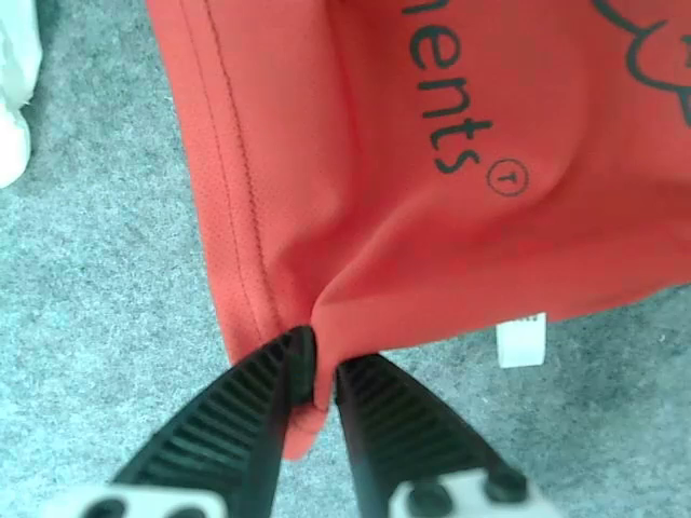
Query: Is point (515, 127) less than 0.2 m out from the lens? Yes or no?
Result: Yes
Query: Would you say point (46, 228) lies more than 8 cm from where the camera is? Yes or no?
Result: Yes
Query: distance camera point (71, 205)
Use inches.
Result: I'd say 6.8 in.
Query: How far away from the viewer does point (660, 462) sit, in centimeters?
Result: Close to 23.7 cm.
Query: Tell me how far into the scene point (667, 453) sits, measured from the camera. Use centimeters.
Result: Around 23.4 cm.
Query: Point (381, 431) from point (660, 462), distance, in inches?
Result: I'd say 8.5 in.
